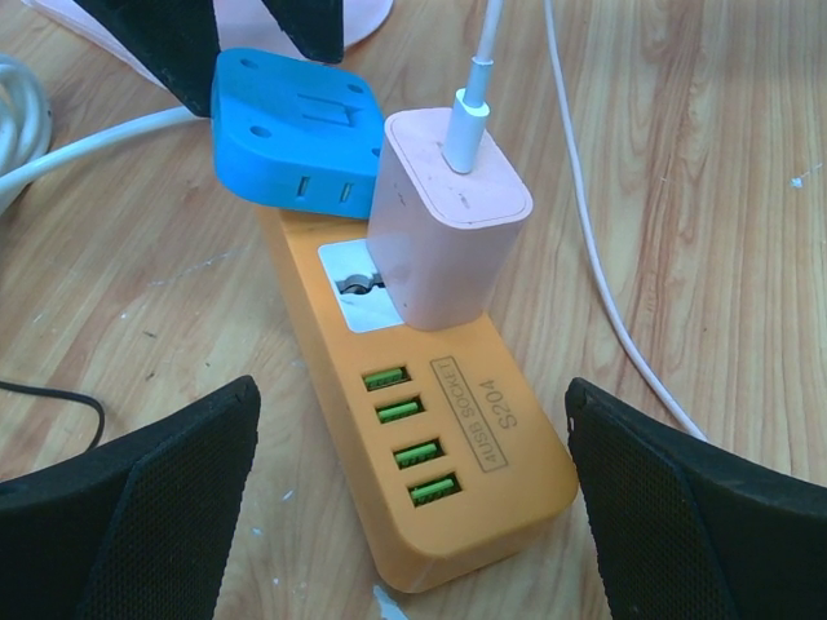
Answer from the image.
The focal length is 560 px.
Q: Which way, left or right, should the view swing so the shot moves off the blue plug at pixel (x=299, y=119) and onto the orange socket strip?
A: right
Q: From the camera's angle, does the orange socket strip head right if it's pushed at the blue plug at pixel (x=299, y=119)?
A: no
